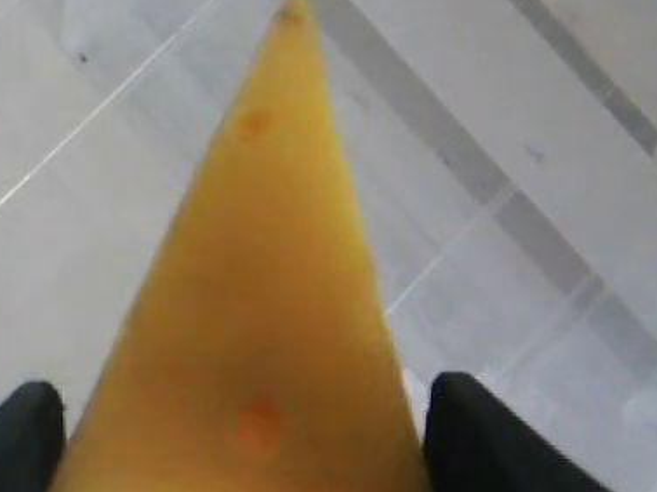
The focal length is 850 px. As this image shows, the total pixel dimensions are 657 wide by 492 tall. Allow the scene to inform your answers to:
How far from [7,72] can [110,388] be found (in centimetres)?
23.1

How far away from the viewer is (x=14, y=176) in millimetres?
298

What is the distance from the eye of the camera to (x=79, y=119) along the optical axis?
30.7 centimetres

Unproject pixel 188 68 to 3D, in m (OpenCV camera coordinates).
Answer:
(-0.044, -0.057, 0.268)

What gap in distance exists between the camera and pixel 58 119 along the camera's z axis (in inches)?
12.01

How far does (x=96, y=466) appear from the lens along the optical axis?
0.323 feet

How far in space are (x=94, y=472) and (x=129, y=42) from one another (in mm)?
209

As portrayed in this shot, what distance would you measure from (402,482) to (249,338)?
0.025 metres

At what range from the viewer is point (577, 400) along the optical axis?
21.8cm

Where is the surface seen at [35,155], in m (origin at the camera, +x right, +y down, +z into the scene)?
(-0.106, -0.033, 0.301)

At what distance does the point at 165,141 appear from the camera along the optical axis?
0.316 meters

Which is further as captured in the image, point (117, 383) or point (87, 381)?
point (87, 381)

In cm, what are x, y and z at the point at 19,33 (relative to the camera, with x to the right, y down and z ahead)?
(-11.3, -7.8, 30.5)

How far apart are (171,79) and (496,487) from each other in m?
0.216

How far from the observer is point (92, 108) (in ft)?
1.015

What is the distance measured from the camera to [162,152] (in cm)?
31.5

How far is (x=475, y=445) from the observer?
0.098 m
